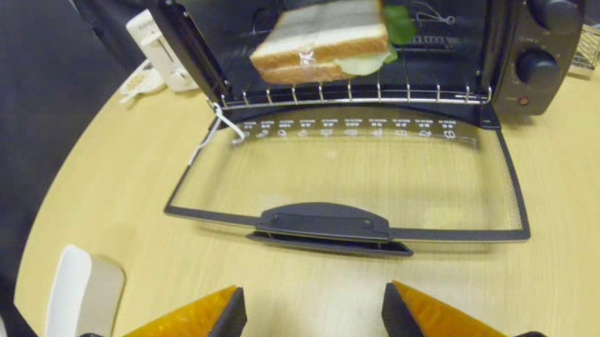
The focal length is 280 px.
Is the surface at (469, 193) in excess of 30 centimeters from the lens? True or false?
False

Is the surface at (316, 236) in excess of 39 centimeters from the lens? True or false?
False

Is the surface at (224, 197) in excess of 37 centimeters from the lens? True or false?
False

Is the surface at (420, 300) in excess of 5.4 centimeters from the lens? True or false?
True

